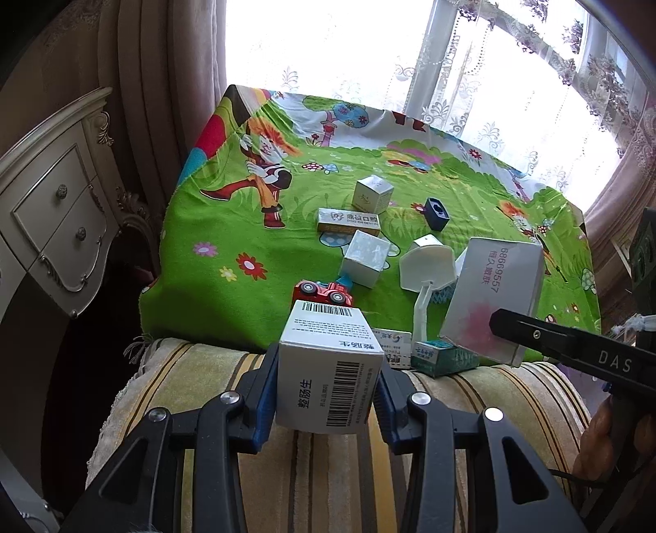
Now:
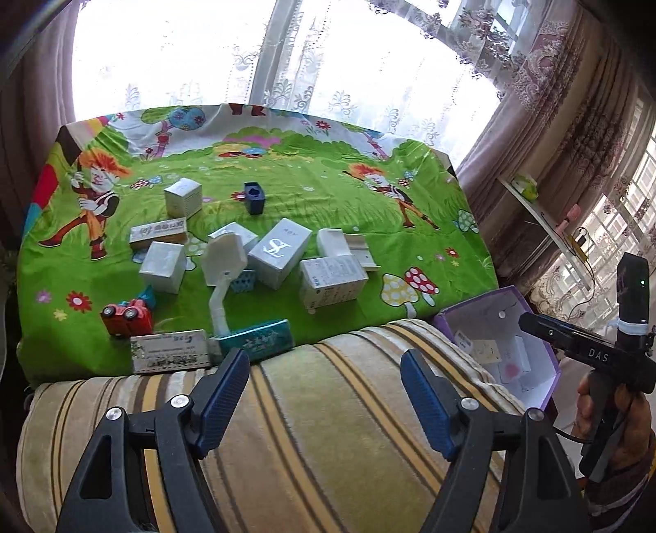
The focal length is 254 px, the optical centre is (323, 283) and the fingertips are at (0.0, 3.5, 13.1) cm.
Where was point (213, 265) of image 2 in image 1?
[412, 270]
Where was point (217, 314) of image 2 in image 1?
[422, 320]
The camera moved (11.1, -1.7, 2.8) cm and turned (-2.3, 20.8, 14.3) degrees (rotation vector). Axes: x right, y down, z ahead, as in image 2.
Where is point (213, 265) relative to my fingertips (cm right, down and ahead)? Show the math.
In image 1: (412, 270)
Lens distortion: too large to triangulate
Depth by eye ≈ 25.1 cm
Right of the camera ≈ -11.7 cm
Down from the camera ≈ -2.0 cm
Offset = (right, down, depth) - fingertips = (-11.7, -2.0, 25.1) - (0.0, 3.5, 13.1) = (-11.7, -5.5, 12.0) cm
Would closing now pinch that exact spot? no
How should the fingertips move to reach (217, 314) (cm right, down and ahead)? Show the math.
In image 1: (422, 320)
Lens distortion: too large to triangulate
Depth by eye ≈ 22.1 cm
Right of the camera ≈ -9.8 cm
Down from the camera ≈ 2.8 cm
Offset = (right, down, depth) - fingertips = (-9.8, 2.8, 22.1) - (0.0, 3.5, 13.1) = (-9.8, -0.7, 9.0) cm
Would closing now pinch that exact spot? no
